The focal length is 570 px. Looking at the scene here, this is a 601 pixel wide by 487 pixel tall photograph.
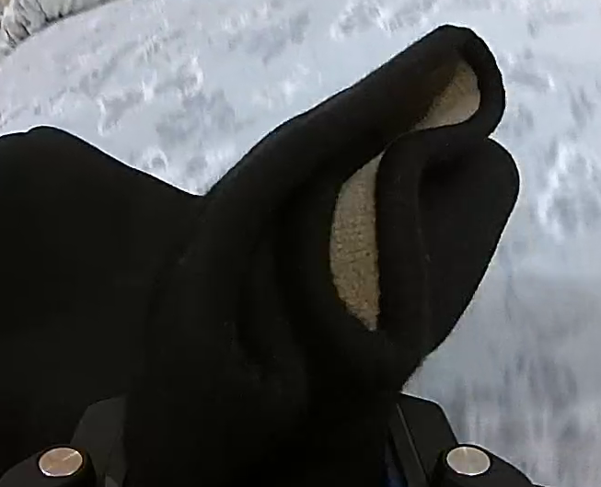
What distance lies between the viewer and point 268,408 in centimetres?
7.3

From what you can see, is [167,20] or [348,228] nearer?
[348,228]

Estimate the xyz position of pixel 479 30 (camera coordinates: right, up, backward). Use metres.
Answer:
(0.177, 0.204, -0.508)

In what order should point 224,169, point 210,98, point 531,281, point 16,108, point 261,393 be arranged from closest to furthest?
1. point 261,393
2. point 531,281
3. point 224,169
4. point 210,98
5. point 16,108

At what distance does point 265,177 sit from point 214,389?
3.0cm

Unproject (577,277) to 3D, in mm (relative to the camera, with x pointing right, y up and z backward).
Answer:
(152, -20, -288)

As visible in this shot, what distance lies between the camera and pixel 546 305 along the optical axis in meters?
0.28

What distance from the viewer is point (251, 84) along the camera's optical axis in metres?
0.57

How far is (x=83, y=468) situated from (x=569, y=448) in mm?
223

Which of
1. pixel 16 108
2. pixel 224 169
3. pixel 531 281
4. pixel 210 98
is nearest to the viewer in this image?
pixel 531 281

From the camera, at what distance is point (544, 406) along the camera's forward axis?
246 mm

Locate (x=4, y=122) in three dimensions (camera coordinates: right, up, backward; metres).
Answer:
(-0.459, 0.185, -0.788)

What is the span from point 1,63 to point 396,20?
959 millimetres

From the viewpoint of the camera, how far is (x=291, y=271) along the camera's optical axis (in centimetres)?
7.9

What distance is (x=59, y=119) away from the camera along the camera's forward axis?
0.70 m

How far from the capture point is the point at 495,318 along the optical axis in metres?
0.29

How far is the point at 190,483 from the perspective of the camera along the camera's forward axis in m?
0.08

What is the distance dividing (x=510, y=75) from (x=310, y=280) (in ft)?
1.39

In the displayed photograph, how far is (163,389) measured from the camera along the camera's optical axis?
0.08m

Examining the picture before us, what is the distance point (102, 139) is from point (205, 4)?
371 mm

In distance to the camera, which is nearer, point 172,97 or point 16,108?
point 172,97

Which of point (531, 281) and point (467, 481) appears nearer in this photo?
point (467, 481)

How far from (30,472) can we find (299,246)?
0.05 m
